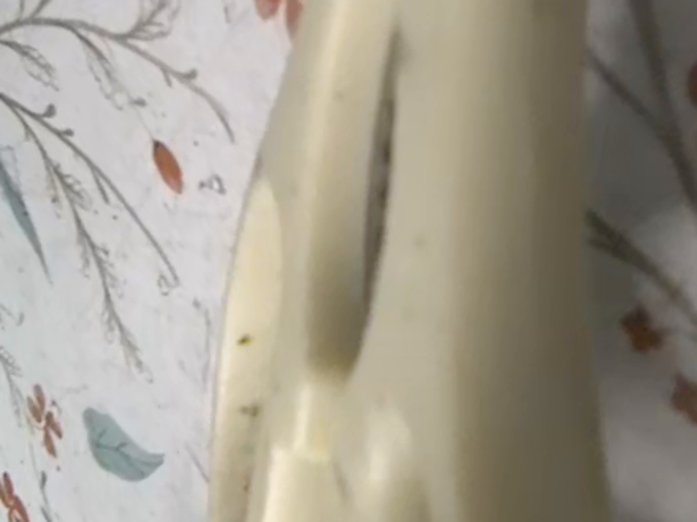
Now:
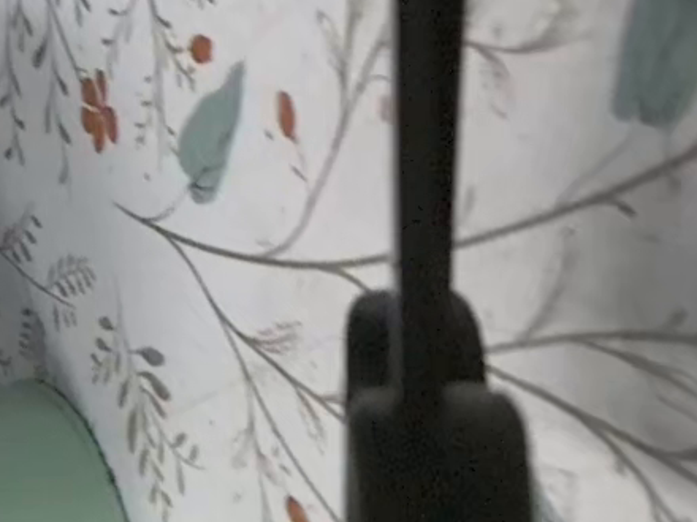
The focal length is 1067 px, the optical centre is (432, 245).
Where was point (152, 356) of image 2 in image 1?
out of view
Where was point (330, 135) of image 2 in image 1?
out of view
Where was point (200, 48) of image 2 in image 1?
out of view
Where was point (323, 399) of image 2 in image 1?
out of view
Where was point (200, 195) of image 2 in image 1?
out of view
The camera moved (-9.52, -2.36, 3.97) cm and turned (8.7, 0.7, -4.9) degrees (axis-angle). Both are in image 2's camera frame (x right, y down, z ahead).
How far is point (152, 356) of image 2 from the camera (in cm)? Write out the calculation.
In image 1: out of view, so can't triangulate
Estimated depth: about 24.0 cm
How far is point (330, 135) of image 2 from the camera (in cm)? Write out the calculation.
In image 1: out of view, so can't triangulate
Estimated depth: about 18.3 cm
